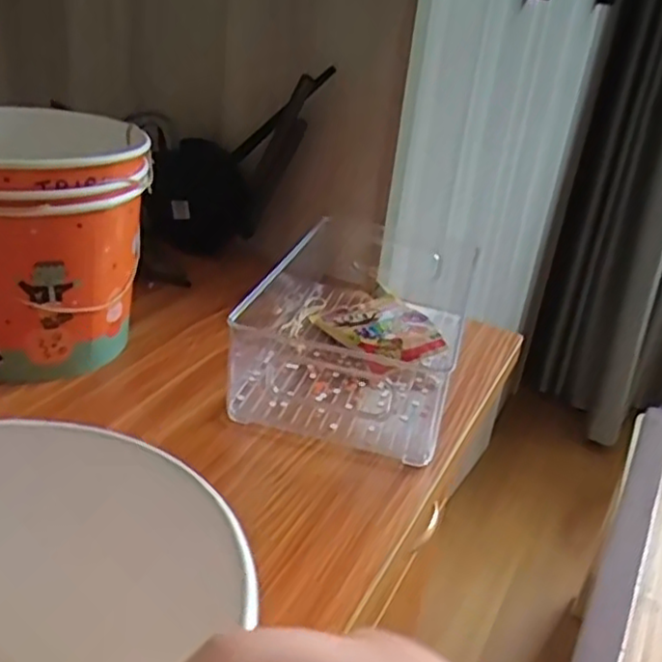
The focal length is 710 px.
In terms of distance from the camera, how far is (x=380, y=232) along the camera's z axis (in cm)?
67.3

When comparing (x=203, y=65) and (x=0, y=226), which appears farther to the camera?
(x=203, y=65)

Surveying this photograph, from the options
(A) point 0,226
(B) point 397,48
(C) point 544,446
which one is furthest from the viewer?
(C) point 544,446

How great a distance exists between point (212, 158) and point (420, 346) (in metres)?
0.299

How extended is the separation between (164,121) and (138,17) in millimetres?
111

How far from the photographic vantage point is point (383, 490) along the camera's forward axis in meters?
0.448

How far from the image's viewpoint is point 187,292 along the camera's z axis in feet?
2.154

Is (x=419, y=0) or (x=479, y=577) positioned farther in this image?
(x=479, y=577)

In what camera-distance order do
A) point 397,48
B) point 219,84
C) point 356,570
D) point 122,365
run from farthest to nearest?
point 219,84, point 397,48, point 122,365, point 356,570

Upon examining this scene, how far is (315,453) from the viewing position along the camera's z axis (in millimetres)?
470

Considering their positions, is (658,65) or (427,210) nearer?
(427,210)

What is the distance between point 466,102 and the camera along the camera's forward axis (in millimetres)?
780

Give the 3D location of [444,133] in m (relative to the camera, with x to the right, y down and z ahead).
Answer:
(0.122, -0.213, 0.763)

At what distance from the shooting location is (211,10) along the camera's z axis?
0.668 metres

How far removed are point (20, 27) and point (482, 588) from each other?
4.879ft

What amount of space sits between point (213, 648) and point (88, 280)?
0.378m

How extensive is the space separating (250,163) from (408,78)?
0.172m

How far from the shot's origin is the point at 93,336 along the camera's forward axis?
1.698 feet

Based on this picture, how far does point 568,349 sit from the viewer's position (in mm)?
1774

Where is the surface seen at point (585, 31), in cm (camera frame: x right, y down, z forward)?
(37.3, -43.9, 103.8)

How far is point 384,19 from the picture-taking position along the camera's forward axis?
1.922 ft

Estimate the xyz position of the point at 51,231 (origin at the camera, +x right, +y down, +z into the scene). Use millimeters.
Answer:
(-178, -64, 452)

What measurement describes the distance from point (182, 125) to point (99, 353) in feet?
1.018
